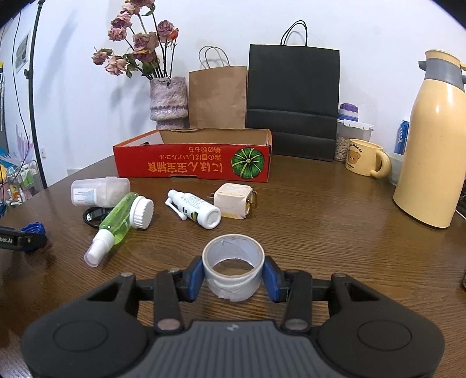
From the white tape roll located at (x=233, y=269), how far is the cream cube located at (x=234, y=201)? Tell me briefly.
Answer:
About 10.0 centimetres.
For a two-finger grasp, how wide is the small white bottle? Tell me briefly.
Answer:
Approximately 2.9 centimetres.
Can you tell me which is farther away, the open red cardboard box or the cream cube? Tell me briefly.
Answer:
Farther: the open red cardboard box
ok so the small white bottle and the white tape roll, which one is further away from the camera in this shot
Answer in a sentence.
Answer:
The farther one is the small white bottle.
